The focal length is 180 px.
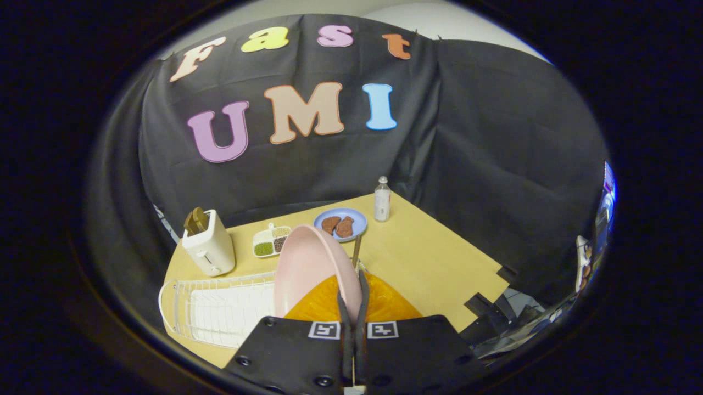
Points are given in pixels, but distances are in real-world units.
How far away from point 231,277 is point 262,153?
0.65 metres

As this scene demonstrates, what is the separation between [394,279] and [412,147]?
3.122 feet

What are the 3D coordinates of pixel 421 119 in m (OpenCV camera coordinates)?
(0.443, -0.648, 1.011)

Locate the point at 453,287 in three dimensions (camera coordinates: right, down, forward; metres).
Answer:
(0.290, 0.278, 0.419)

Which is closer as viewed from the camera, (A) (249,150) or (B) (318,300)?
(B) (318,300)

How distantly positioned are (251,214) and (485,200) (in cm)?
137.0

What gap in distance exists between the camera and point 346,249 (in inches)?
23.89

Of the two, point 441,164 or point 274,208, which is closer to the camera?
point 274,208

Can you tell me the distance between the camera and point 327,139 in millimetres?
861

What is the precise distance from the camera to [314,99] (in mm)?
724

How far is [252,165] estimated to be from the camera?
76.8 cm

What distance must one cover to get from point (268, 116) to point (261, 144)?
0.16 meters

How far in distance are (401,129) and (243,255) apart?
3.599 feet

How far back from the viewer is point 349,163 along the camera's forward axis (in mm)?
973

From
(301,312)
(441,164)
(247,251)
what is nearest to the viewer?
(301,312)

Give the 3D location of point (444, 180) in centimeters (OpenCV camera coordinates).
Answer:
(63.1, -19.5, 114.5)

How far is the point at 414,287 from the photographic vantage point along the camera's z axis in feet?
1.46

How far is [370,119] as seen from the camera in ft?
2.92

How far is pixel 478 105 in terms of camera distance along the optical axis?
2.356 ft

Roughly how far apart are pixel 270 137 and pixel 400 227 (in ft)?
2.47

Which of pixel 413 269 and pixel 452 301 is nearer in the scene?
pixel 452 301

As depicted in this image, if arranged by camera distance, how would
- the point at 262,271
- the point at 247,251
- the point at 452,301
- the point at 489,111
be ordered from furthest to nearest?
the point at 489,111 > the point at 247,251 > the point at 262,271 > the point at 452,301

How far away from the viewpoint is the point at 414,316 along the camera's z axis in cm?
7.5
